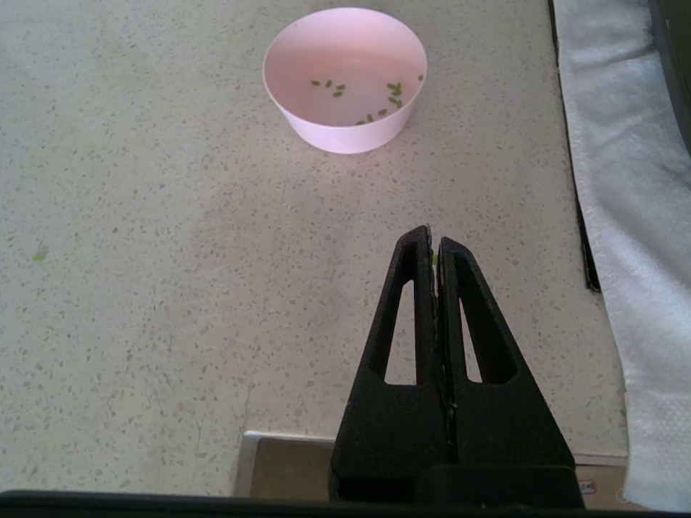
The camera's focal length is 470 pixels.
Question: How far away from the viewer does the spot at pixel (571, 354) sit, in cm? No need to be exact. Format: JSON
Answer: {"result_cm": 29}

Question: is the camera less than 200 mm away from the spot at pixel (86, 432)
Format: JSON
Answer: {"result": false}

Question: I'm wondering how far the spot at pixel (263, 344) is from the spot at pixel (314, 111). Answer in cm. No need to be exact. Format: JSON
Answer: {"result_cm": 19}

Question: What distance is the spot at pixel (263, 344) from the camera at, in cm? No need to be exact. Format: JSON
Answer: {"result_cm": 31}

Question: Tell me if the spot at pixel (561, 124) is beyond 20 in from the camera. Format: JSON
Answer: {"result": false}

